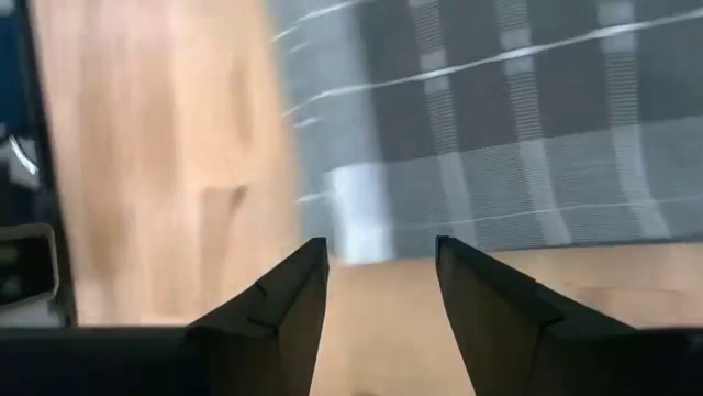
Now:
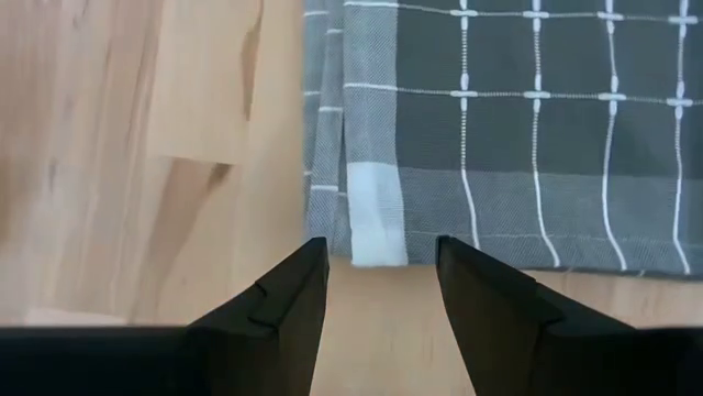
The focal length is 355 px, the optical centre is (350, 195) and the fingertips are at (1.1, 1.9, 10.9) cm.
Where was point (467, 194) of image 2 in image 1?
[455, 178]
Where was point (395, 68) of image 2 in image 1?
[364, 65]
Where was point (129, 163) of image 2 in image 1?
[175, 197]
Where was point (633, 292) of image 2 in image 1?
[694, 259]
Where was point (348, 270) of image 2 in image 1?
[343, 268]
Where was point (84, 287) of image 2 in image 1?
[167, 297]
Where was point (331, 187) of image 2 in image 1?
[323, 193]
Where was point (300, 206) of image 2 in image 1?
[301, 214]
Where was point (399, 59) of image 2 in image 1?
[366, 55]
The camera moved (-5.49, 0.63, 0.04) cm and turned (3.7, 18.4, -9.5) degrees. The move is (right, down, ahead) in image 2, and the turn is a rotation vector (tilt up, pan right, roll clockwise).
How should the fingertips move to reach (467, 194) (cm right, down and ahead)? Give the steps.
Same point in image 1: (455, 178)
Lens distortion: small
Without the rotation = (455, 178) rotated by (-3.7, -18.4, 9.5) degrees = (338, 209)
Disparity in x = 338 - 467 = -129 px
Pixels from centre = 338 - 350 = -12 px
Depth = (focal length · move right - pixels from centre · move ahead) / disparity = (355 · (-5.49) - (-12) · 0.04) / (-129) = (-1948.95 - (-0.48)) / (-129) = -1948.47 / (-129) = 15.1 cm
Right of the camera = (x - centre x) · depth / focal length = (467 - 350) · 15.1 / 355 = 5.0 cm
Down from the camera = (y - centre y) · depth / focal length = (194 - 195) · 15.1 / 355 = 0.0 cm
Offset = (right, down, depth) - fingertips = (5.0, 0.0, 15.1) - (1.1, 1.9, 10.9) = (3.9, -1.9, 4.2) cm
Between the fingers? no
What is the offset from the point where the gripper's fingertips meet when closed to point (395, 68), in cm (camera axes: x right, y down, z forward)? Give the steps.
Same point in image 1: (364, 65)
Lens distortion: small
Without the rotation = (364, 65) rotated by (-3.7, -18.4, 9.5) degrees = (269, 82)
Disparity in x = 269 - 395 = -126 px
Pixels from centre = 269 - 350 = -81 px
Depth = (focal length · move right - pixels from centre · move ahead) / disparity = (355 · (-5.49) - (-81) · 0.04) / (-126) = (-1948.95 - (-3.24)) / (-126) = -1945.71 / (-126) = 15.4 cm
Right of the camera = (x - centre x) · depth / focal length = (395 - 350) · 15.4 / 355 = 2.0 cm
Down from the camera = (y - centre y) · depth / focal length = (68 - 195) · 15.4 / 355 = -5.5 cm
Offset = (right, down, depth) - fingertips = (2.0, -5.5, 15.4) - (1.1, 1.9, 10.9) = (0.9, -7.4, 4.5) cm
Between the fingers? no
